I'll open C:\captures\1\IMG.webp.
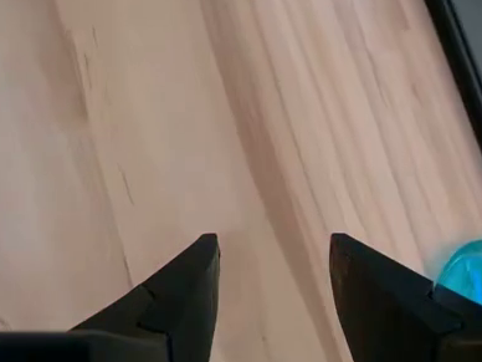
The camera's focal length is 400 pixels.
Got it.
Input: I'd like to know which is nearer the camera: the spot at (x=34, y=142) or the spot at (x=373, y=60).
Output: spot at (x=34, y=142)
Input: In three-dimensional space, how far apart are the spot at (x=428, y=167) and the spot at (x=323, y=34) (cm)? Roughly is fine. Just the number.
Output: 17
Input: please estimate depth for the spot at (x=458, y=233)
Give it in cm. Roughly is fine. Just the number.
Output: 41
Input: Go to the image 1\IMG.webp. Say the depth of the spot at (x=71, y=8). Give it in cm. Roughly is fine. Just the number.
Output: 30
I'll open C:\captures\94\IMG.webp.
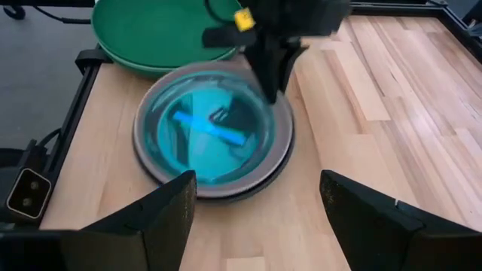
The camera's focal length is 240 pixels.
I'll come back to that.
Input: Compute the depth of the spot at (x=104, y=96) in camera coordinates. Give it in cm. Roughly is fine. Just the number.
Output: 37
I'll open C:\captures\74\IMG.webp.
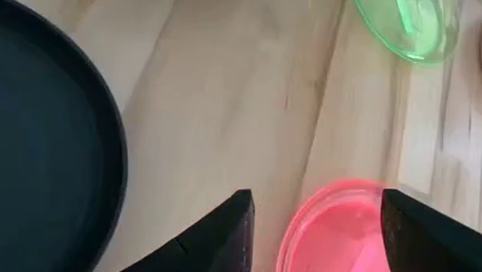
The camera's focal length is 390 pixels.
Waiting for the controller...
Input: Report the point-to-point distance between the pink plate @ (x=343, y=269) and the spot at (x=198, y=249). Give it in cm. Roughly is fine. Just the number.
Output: 25
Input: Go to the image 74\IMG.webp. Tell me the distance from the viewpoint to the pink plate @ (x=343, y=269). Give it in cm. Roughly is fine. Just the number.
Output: 29
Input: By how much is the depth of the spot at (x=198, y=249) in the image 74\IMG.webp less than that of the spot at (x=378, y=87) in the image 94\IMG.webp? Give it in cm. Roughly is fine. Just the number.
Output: 35
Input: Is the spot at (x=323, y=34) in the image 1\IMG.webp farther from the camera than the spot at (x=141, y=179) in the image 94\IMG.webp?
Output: Yes.
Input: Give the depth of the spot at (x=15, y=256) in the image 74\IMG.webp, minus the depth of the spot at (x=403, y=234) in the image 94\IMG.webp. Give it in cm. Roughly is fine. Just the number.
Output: 15
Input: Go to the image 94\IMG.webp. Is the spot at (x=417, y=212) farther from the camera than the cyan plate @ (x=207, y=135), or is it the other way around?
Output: cyan plate @ (x=207, y=135)
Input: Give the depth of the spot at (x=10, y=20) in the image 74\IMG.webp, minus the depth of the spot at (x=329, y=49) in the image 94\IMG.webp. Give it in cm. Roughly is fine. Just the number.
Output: -25
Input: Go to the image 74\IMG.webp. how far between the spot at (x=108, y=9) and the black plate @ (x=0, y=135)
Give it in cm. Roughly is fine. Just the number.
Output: 11
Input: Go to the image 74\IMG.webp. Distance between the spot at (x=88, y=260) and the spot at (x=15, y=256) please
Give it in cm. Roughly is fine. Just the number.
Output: 3
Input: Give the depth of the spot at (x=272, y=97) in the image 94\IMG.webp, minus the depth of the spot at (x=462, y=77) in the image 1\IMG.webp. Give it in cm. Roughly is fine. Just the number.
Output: -13
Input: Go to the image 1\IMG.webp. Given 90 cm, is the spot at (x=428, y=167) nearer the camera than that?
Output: Yes.
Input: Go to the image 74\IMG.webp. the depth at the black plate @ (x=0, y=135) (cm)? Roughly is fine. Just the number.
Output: 22
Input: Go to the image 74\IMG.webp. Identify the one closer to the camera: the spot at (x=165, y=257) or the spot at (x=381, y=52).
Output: spot at (x=165, y=257)
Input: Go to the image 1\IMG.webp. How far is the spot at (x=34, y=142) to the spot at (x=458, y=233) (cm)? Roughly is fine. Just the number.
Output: 40
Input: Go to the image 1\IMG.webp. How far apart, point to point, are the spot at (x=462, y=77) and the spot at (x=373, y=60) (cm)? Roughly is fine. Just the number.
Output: 12
